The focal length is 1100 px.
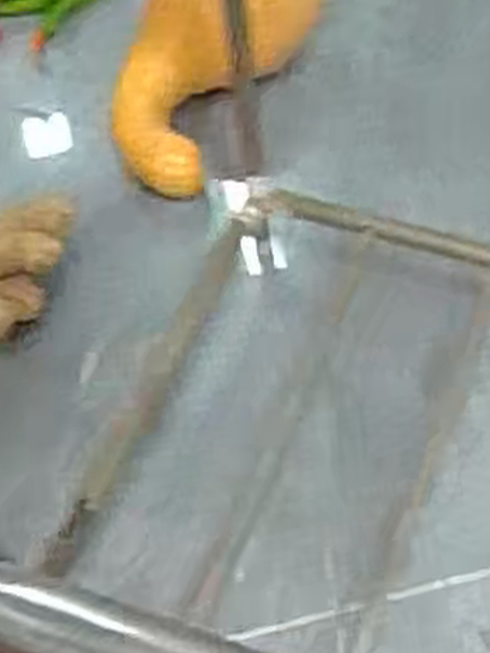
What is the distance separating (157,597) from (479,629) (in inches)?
7.10

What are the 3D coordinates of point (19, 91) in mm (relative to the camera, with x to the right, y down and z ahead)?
(-185, -192, 914)

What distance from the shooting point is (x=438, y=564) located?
2.050 ft

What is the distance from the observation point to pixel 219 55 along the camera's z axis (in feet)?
2.79

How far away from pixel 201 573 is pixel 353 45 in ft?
1.63

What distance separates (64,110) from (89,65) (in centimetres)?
5.5

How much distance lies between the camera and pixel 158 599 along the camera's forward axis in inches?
24.52

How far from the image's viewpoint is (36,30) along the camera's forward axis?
0.96 metres

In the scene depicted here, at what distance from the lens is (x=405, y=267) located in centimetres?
73.4

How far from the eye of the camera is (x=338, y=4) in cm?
93.4

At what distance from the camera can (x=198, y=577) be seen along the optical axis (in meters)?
0.63

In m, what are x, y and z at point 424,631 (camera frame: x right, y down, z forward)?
(0.098, 0.167, 0.596)

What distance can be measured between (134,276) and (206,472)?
16.6cm

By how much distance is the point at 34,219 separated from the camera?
2.406ft

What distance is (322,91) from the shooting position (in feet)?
2.99

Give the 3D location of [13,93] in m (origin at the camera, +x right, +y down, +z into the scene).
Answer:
(-0.190, -0.189, 0.912)
